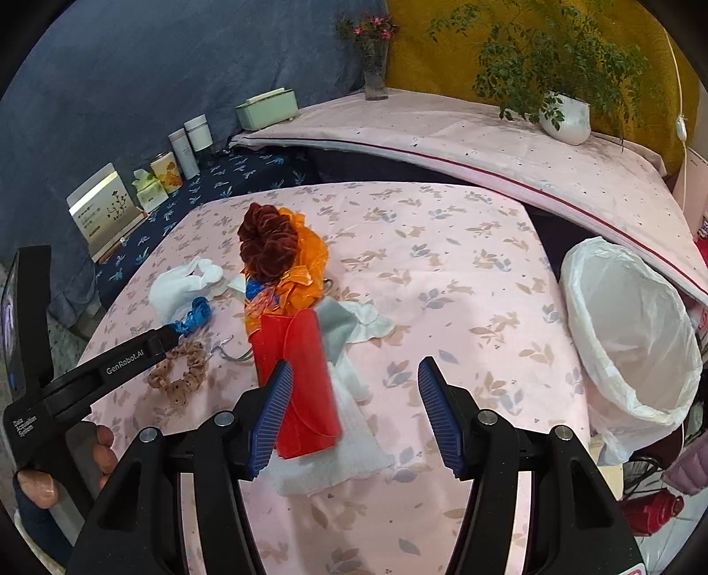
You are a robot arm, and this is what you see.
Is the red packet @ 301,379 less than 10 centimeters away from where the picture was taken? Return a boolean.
false

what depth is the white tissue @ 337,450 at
16.9 centimeters

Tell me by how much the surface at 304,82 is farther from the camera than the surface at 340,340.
64.4 centimeters

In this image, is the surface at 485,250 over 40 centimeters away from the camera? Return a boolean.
false

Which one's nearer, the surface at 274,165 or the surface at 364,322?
the surface at 364,322

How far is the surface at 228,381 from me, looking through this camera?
23.2 centimeters

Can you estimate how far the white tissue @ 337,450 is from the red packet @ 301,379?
6.1 centimeters

